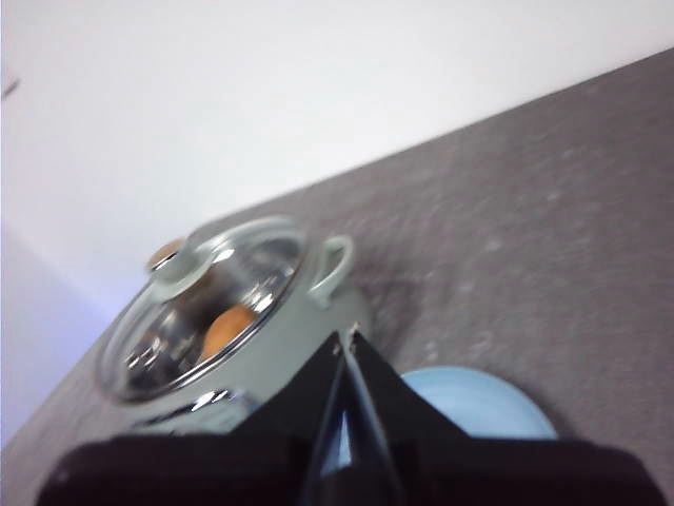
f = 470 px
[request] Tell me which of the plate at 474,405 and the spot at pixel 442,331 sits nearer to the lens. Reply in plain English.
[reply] It's the plate at 474,405.
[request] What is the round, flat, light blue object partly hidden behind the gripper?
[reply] A light blue plate
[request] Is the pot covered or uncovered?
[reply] The pot is covered with its lid.
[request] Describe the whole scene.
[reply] A pale pot with a clear lid sits on a mottled grey-brown surface, with something orange visible through the lid. A light blue plate lies next to it, partly hidden by the dark gripper at the bottom of the view. The view is tilted, and the background is plain white.
